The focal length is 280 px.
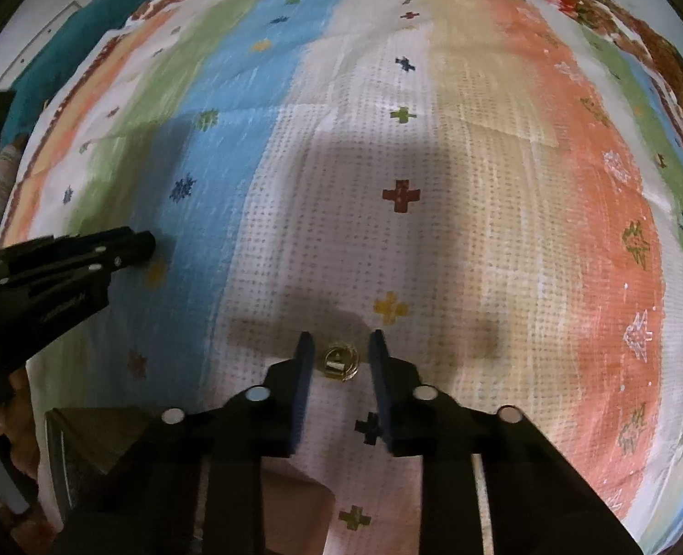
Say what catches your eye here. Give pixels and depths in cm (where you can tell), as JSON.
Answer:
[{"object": "cloth", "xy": [438, 157], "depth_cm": 14.2}, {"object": "gold ring", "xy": [340, 362]}]

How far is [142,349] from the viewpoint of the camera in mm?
137

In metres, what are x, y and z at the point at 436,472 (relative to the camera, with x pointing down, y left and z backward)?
(0.043, -0.021, -0.049)

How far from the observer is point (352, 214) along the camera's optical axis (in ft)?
0.461

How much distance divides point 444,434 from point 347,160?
139mm

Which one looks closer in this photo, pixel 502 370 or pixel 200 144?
pixel 502 370

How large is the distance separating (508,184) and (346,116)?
0.348 feet

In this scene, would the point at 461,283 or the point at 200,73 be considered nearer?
the point at 461,283

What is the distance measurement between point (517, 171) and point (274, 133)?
153 millimetres

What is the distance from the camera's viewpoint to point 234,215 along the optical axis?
0.148m

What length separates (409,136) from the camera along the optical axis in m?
0.148

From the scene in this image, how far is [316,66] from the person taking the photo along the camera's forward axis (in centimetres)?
17.1

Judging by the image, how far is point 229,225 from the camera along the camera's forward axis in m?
0.148

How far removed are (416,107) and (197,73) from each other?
217mm

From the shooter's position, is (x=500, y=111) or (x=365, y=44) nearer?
(x=500, y=111)

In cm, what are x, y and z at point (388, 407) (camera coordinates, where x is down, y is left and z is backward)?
(3.8, -1.4, -7.6)

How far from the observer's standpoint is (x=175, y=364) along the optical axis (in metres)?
0.133

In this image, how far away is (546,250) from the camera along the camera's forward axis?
0.411 feet
